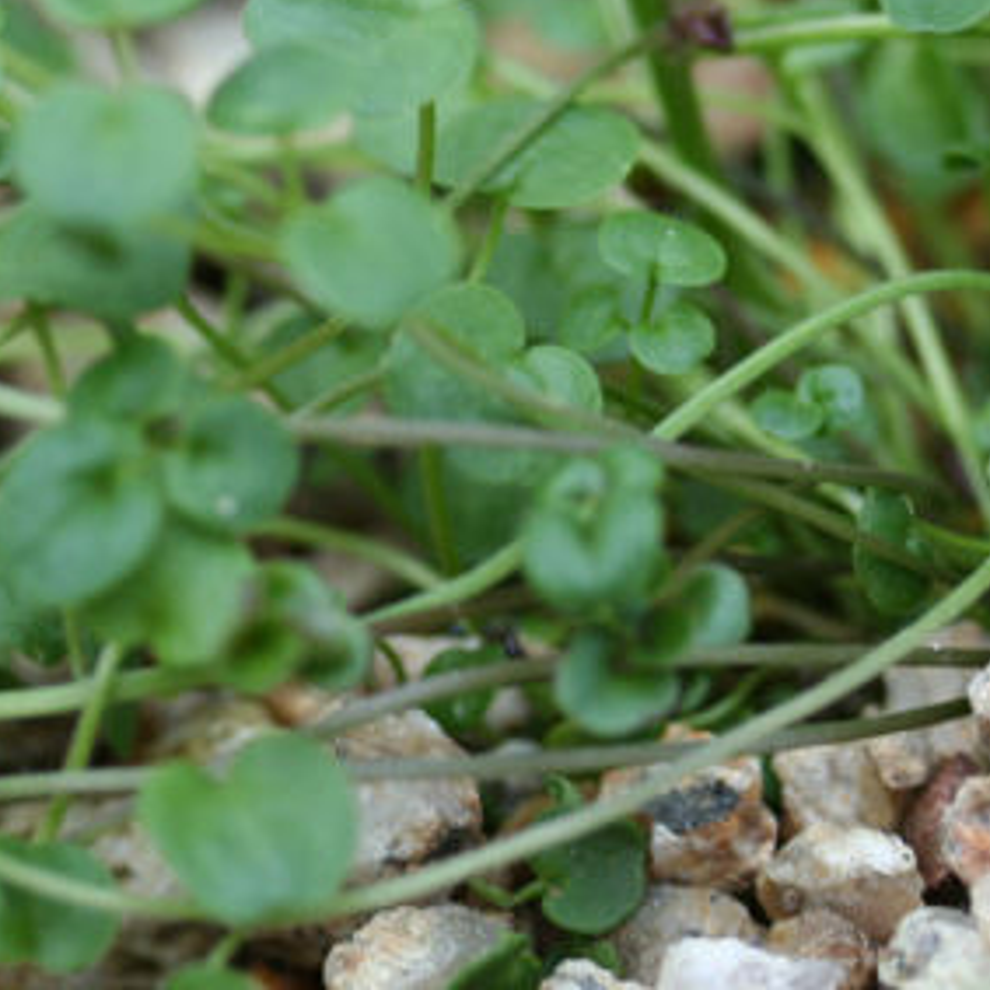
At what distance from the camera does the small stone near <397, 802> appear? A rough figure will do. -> 15 centimeters
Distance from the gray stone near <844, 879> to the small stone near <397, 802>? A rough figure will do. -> 2 centimeters
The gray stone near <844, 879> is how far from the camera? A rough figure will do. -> 14 centimeters
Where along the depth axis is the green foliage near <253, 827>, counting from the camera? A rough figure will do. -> 12 centimeters
